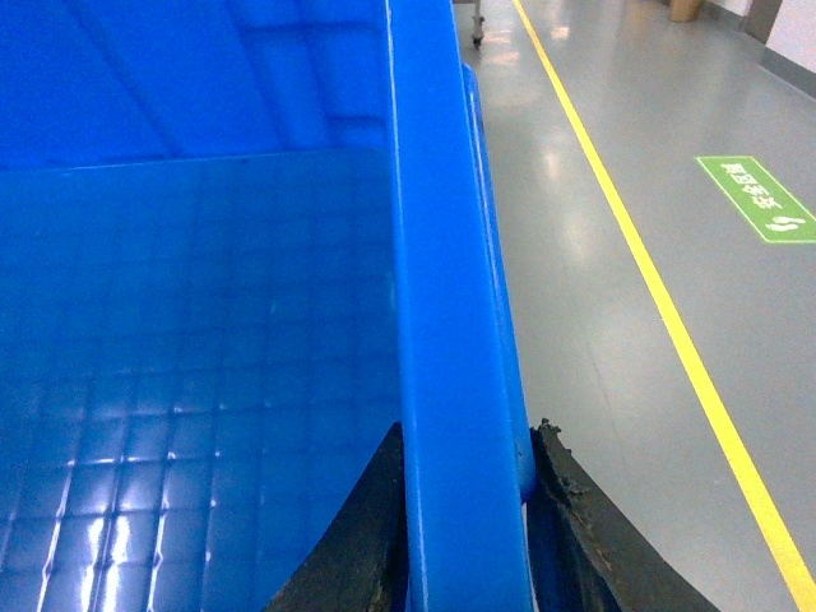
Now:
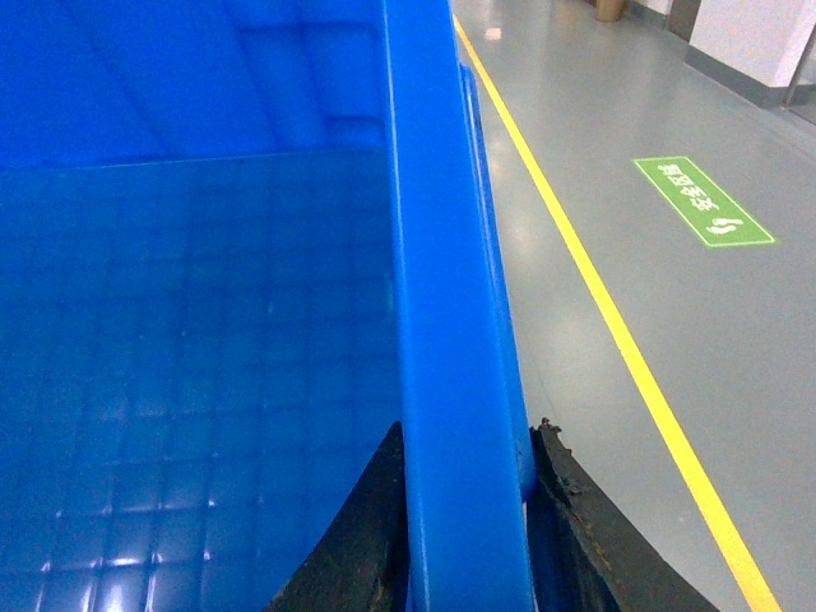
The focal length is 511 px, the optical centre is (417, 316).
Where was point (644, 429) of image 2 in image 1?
[689, 402]
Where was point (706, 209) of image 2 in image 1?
[768, 207]
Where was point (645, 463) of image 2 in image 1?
[688, 432]
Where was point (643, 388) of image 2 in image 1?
[690, 366]
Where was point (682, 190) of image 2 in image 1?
[744, 188]
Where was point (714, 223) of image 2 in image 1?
[775, 221]
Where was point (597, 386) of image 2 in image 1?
[645, 362]
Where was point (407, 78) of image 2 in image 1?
moved
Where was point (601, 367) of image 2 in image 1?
[650, 346]
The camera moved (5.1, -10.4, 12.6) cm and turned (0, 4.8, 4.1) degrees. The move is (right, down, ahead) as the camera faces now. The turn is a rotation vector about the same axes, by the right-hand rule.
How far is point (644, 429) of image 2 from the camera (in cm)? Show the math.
Same point in image 1: (689, 402)
Lens distortion: small
Without the rotation = (689, 402) rotated by (0, -4.8, -4.1) degrees = (641, 381)
Shift in y = 381 − 429 = -48 px
Pixels from centre = 381 − 316 = 65 px
Depth = (focal length × move down − pixels from centre × move ahead) ÷ shift = (511 × (-10.4) − 65 × 12.6) ÷ (-48) = (-5314.4 − 819) ÷ (-48) = -6133.4 ÷ (-48) = 127.8 cm
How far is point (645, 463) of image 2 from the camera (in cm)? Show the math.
Same point in image 1: (688, 432)
Lens distortion: small
Without the rotation = (688, 432) rotated by (0, -4.8, -4.1) degrees = (643, 410)
Shift in y = 410 − 463 = -53 px
Pixels from centre = 410 − 316 = 94 px
Depth = (focal length × move down − pixels from centre × move ahead) ÷ shift = (511 × (-10.4) − 94 × 12.6) ÷ (-53) = (-5314.4 − 1184.4) ÷ (-53) = -6498.8 ÷ (-53) = 122.6 cm
